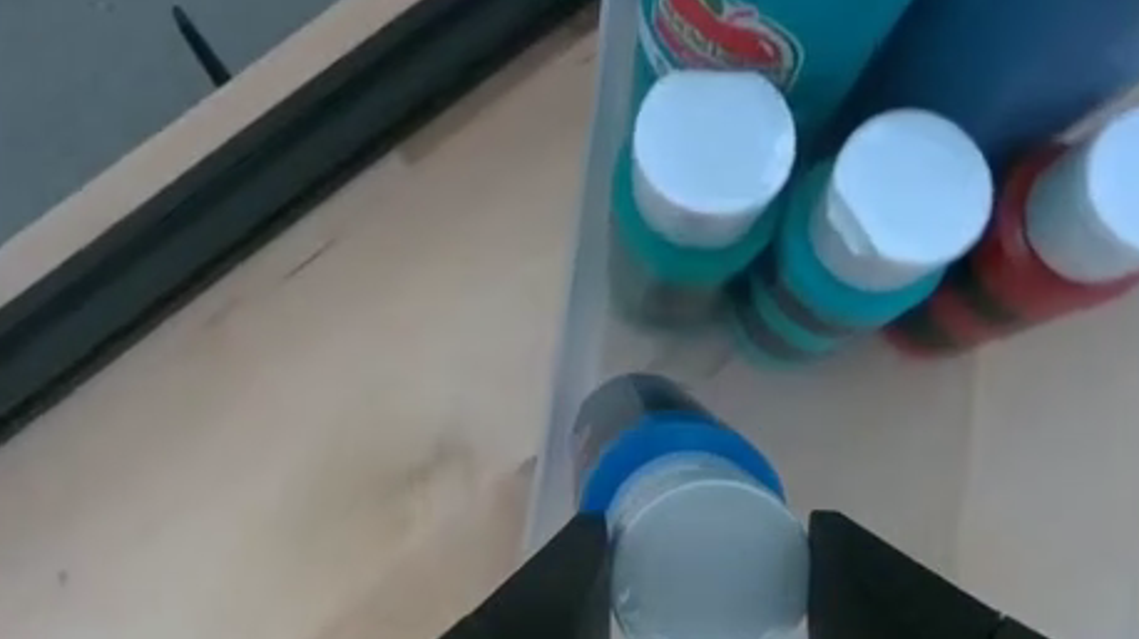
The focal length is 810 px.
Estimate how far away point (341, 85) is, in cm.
21.7
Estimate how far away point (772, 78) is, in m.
0.145
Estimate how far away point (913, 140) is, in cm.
13.5
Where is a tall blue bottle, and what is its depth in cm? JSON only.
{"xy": [1033, 31], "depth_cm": 12.7}
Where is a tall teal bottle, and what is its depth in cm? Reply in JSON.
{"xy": [784, 16], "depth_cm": 12.7}
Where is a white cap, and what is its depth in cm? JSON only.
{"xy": [714, 125], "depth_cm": 14.0}
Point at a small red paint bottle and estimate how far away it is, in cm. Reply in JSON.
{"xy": [1117, 202], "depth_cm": 13.6}
